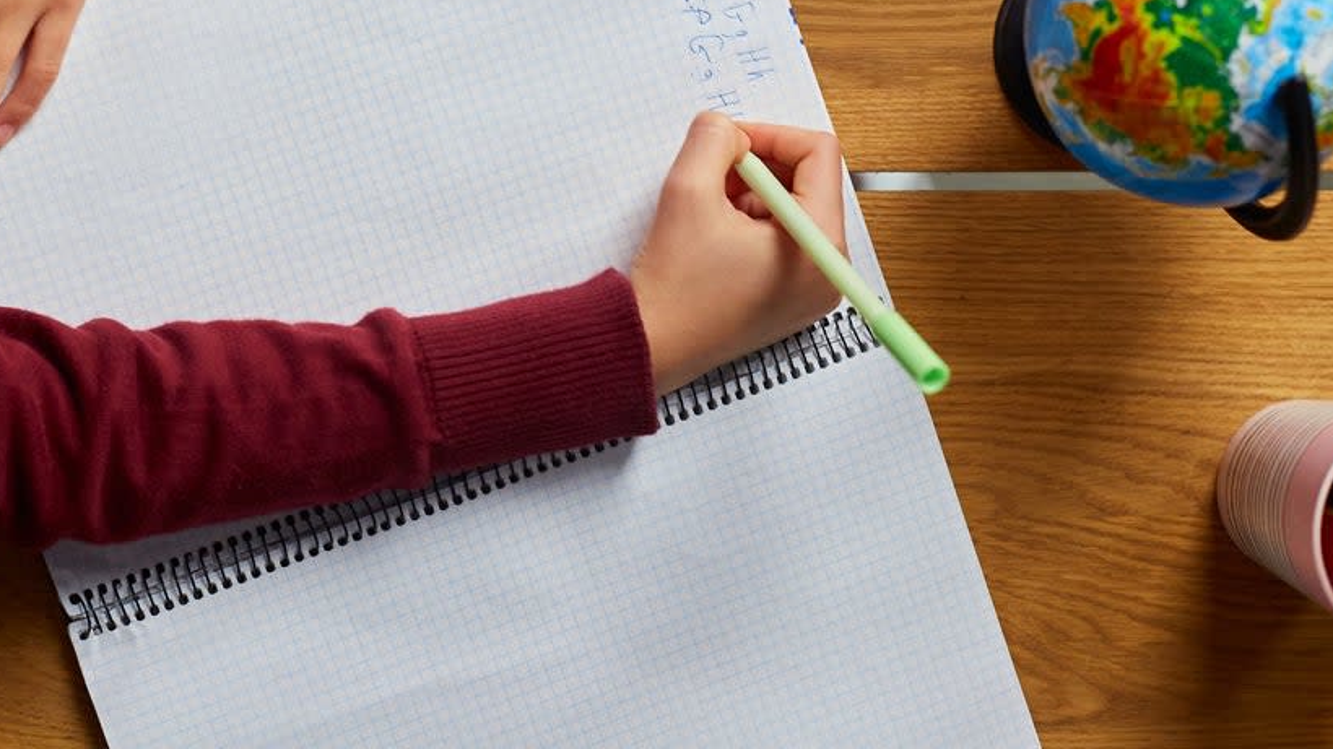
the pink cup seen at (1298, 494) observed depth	65.3 centimetres.
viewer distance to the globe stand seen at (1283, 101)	60.7 centimetres.
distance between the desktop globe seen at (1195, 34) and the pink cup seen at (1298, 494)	15.1 centimetres.
